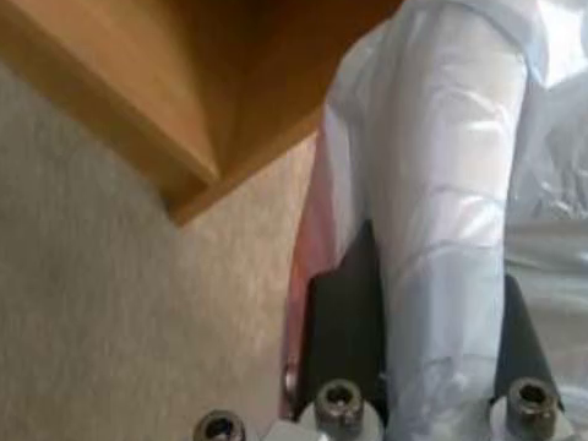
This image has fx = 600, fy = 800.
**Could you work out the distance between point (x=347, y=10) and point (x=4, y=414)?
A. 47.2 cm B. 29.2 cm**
B

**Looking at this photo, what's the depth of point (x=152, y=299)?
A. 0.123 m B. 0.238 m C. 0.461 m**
C

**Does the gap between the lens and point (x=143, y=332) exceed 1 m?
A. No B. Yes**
A

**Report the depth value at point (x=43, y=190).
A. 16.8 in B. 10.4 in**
A

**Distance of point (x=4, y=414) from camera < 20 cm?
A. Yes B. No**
B

